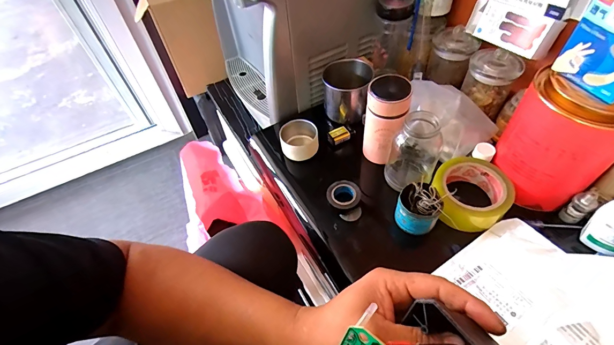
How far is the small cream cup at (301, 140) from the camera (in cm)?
57.2
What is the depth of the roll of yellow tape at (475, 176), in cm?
46.6
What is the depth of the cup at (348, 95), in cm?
60.3
